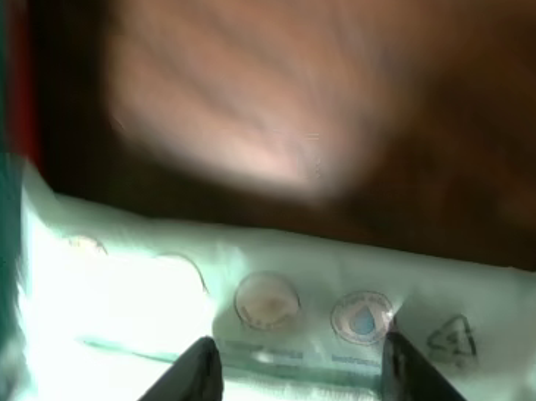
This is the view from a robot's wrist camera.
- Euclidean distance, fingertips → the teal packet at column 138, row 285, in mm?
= 38
